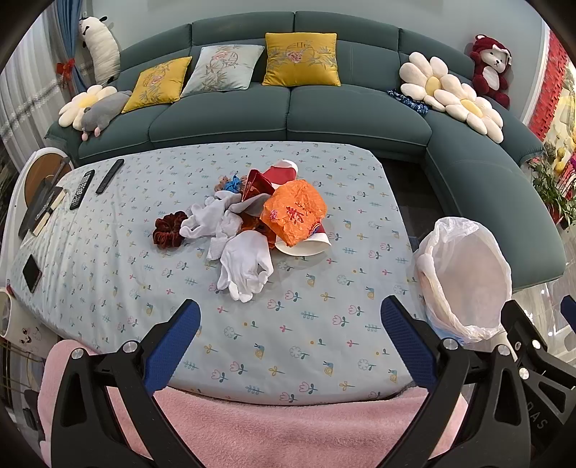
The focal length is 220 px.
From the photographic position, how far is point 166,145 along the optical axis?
36.05 inches

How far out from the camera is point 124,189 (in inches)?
18.85

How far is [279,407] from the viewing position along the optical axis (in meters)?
0.232

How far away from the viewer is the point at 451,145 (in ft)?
2.377

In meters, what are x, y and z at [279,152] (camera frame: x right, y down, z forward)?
(-0.022, -0.210, 0.547)

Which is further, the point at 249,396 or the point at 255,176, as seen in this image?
the point at 255,176

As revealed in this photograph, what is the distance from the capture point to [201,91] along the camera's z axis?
98.4cm

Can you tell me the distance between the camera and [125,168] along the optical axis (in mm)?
539

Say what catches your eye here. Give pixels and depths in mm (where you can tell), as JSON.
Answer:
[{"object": "white paper cup", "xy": [306, 247], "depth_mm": 369}, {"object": "white bag", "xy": [464, 281], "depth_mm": 422}, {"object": "dark red scrunchie", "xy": [169, 234], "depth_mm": 360}, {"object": "pink blanket", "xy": [270, 428]}, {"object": "phone", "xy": [31, 273]}, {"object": "green sofa", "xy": [252, 115], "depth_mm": 866}]

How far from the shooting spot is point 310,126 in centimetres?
86.4

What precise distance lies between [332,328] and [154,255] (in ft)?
1.103

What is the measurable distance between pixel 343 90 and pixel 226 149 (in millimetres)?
795

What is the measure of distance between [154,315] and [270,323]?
192mm

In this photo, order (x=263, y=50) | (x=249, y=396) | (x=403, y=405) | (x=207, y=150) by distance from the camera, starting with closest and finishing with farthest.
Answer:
(x=403, y=405), (x=249, y=396), (x=207, y=150), (x=263, y=50)

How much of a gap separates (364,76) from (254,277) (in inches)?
54.21

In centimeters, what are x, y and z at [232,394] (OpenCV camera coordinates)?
(-7.6, 21.7, 23.6)

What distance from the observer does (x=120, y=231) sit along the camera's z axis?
0.392 m
